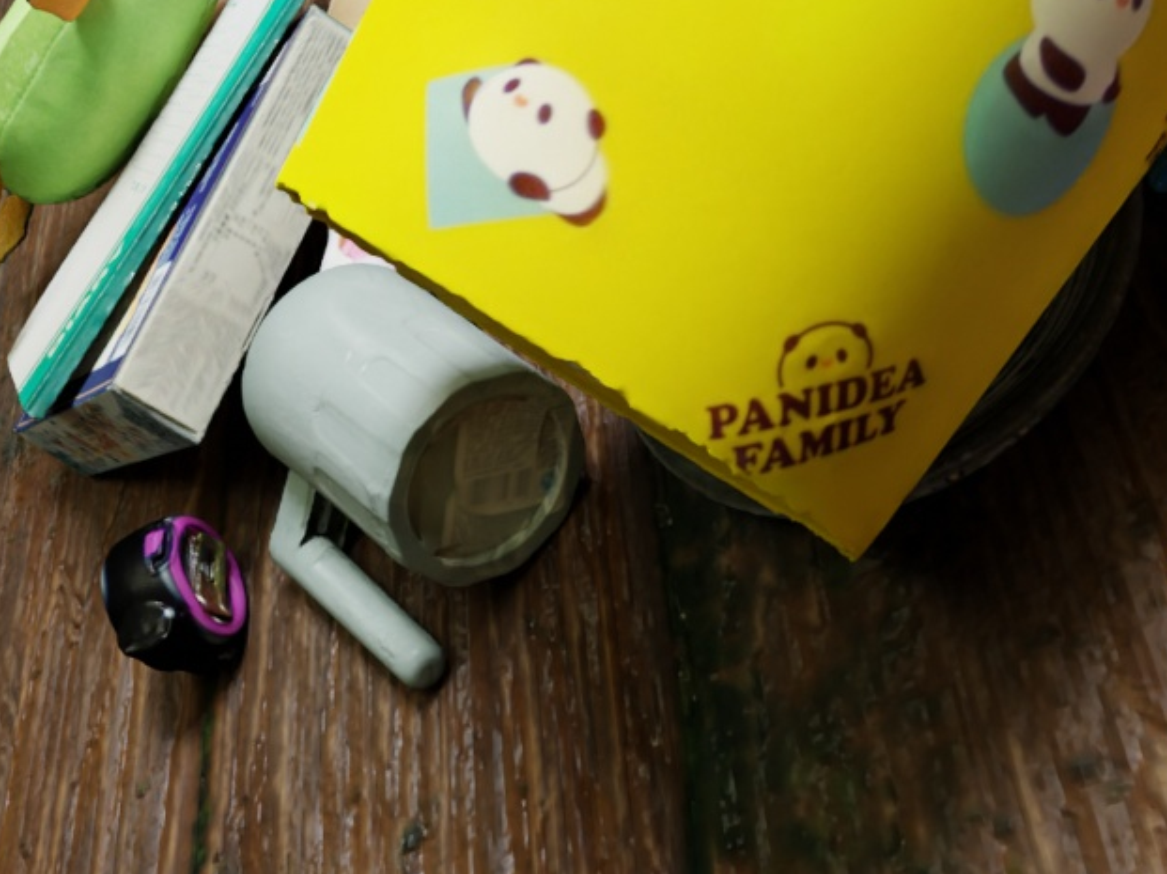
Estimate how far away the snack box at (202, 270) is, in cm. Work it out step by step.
Opposite edges: (348, 32), (51, 456)
Actual size ~ 22.4 cm
Size in pixels = sqrt((348 - 51)**2 + (456 - 32)**2) = 518 px
Focal length ~ 1720 px
Distance from the camera = focal length * actual size / size in pixels = 1720 * 22.4 / 518 = 74.4 cm
